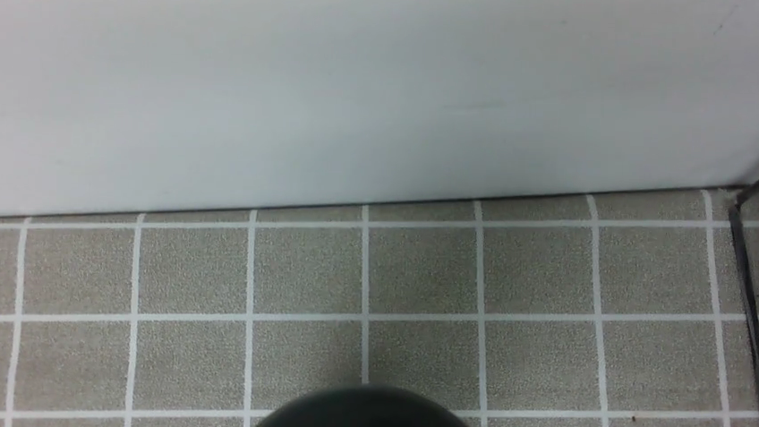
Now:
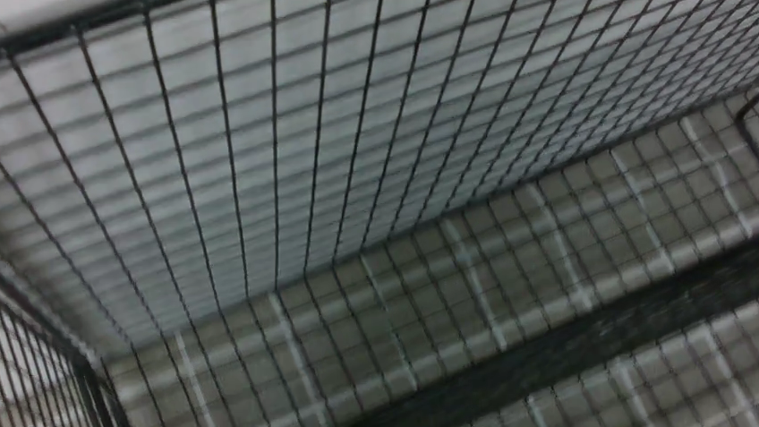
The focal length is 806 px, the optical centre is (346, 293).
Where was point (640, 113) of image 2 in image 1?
out of view
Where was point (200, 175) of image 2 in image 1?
out of view
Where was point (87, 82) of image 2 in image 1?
out of view
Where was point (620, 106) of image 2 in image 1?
out of view
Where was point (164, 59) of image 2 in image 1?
out of view
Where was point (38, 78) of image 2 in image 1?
out of view
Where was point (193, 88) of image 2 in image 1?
out of view
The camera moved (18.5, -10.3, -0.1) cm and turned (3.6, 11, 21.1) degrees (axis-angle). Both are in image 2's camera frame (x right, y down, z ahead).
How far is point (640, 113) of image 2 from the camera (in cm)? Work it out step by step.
In image 1: out of view, so can't triangulate
Estimated depth ≈ 38.2 cm
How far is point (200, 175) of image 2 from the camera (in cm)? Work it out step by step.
In image 1: out of view, so can't triangulate
Estimated depth ≈ 24.3 cm
